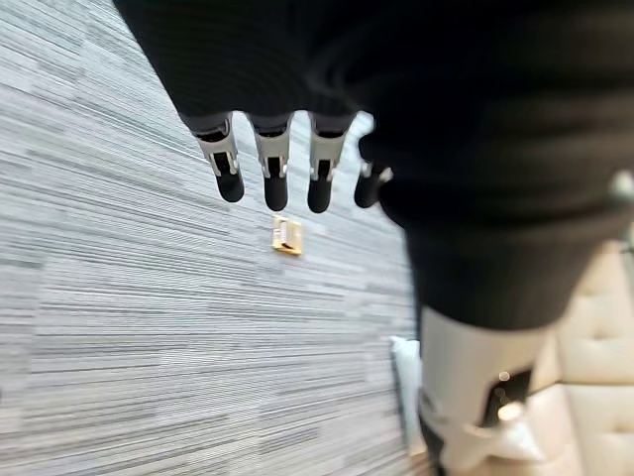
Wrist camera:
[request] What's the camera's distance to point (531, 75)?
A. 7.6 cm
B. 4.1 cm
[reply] B
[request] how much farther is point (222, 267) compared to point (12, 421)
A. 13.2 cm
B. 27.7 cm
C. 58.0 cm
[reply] B
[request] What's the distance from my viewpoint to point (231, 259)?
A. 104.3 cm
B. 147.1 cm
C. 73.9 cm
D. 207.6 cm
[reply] C
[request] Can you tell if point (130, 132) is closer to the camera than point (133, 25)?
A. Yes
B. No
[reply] B
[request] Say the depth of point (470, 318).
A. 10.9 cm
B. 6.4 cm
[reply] B
